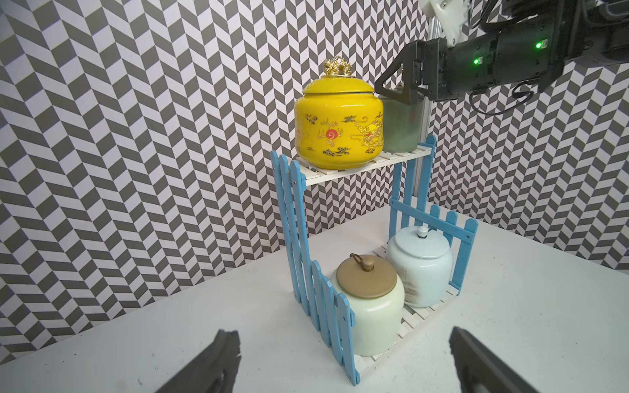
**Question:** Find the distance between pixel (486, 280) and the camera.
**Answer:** around 50.4 cm

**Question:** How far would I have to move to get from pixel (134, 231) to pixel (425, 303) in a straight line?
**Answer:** around 58.6 cm

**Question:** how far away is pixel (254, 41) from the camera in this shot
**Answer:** around 46.9 cm

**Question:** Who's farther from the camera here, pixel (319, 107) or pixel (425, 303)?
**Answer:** pixel (425, 303)

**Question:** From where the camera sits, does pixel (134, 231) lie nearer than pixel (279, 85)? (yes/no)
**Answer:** yes

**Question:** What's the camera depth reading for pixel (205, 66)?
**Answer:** around 43.3 cm

